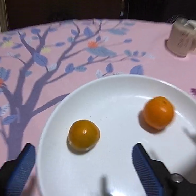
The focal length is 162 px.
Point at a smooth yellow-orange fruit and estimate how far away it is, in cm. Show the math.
Pixel: (83, 135)
Edge pixels: (68, 133), (98, 141)
Size in the image = √((98 − 68)² + (141 − 133)²) = 31 px
Real size ≈ 3.6 cm
Depth = focal length × real size ÷ size in the image = 162 × 3.6 ÷ 31 = 18.8 cm
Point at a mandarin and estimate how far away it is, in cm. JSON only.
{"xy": [158, 112], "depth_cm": 19.7}
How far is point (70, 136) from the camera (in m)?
0.184
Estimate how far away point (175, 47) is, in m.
0.348
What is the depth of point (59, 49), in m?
0.352
